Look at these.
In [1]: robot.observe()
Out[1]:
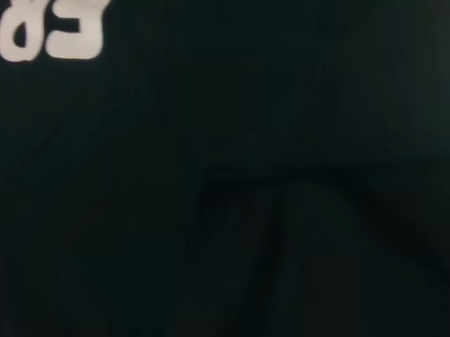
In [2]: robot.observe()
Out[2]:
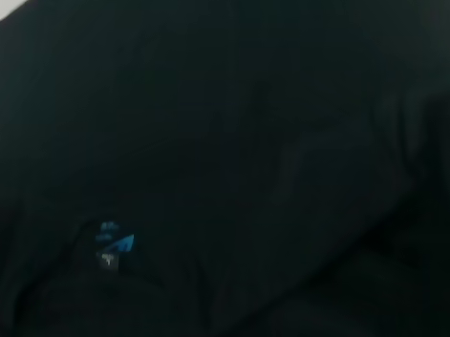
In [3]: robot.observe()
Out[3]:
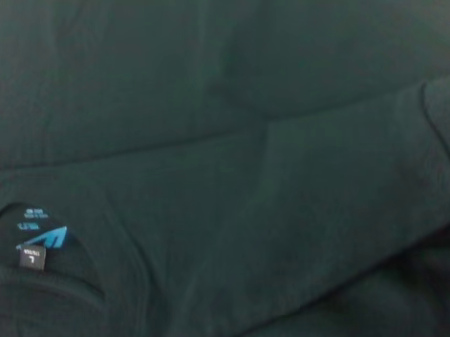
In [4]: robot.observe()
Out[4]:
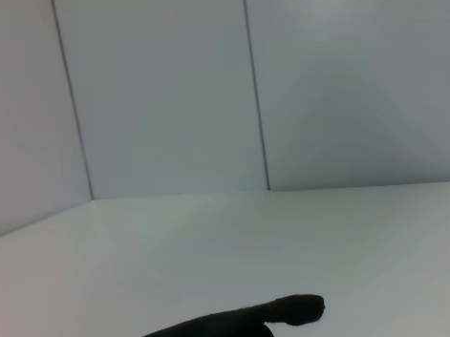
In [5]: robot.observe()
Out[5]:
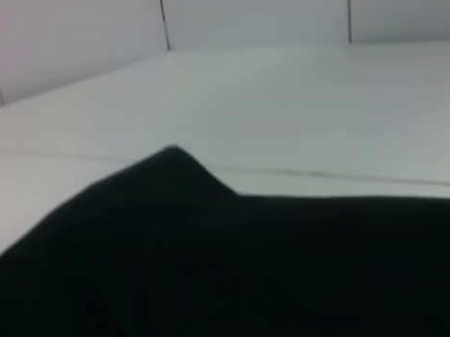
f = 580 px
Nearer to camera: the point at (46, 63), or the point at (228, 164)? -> The point at (228, 164).
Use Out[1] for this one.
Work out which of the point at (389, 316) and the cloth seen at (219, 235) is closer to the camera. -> The point at (389, 316).
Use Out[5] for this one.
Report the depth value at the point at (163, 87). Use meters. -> 0.900 meters.
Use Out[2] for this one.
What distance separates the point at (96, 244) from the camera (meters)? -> 0.440 meters.
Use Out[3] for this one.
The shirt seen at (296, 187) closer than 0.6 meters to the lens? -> Yes.
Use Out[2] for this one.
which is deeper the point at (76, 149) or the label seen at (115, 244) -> The point at (76, 149).
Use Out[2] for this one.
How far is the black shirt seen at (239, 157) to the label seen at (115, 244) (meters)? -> 0.122 meters.
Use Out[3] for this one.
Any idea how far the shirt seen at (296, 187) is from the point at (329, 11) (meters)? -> 0.089 meters.
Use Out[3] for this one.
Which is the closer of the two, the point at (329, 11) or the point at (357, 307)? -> The point at (357, 307).
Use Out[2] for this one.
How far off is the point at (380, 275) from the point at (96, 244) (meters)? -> 0.235 meters.
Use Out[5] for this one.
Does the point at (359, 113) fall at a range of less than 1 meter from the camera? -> Yes.
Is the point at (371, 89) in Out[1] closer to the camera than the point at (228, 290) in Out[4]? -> Yes.
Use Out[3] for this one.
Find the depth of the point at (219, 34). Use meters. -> 0.316 meters.
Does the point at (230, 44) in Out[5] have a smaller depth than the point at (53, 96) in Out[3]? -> No.
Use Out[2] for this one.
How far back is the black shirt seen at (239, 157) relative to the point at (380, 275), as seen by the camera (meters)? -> 0.089 meters.
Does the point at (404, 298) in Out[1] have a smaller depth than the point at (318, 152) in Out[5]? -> Yes.
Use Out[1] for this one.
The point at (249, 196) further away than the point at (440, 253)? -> Yes.
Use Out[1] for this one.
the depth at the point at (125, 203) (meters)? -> 0.256 meters.
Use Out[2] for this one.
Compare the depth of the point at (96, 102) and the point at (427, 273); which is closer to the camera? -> The point at (427, 273).
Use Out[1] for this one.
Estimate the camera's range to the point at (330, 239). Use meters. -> 0.213 meters.
